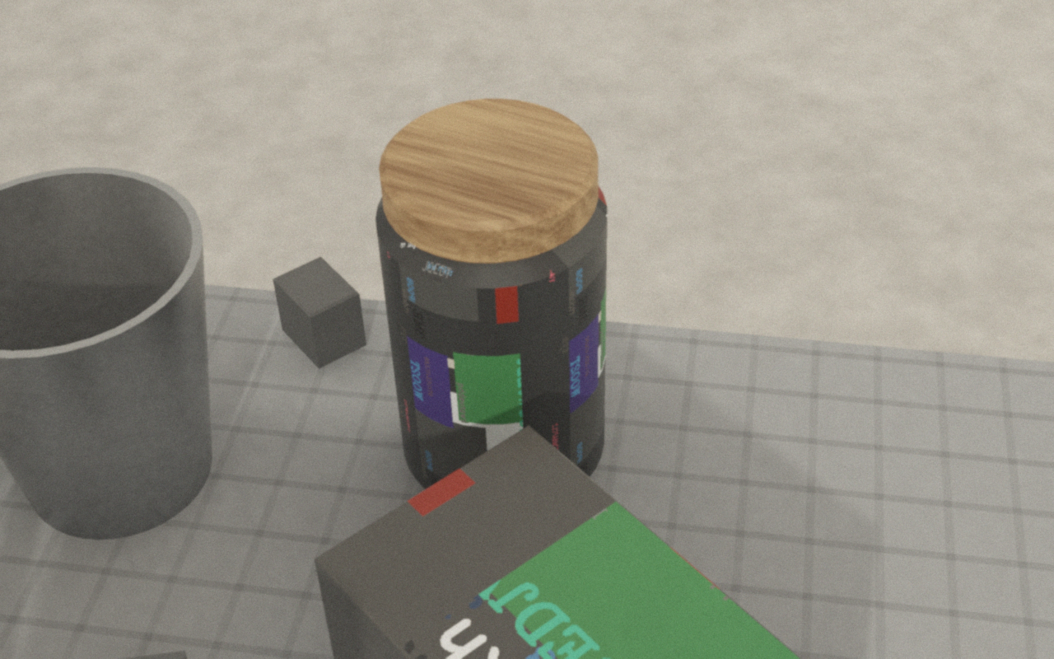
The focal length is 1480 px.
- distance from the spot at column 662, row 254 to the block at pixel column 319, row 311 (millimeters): 1067
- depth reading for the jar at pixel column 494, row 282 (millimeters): 409
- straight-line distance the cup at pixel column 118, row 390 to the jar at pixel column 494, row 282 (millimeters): 114
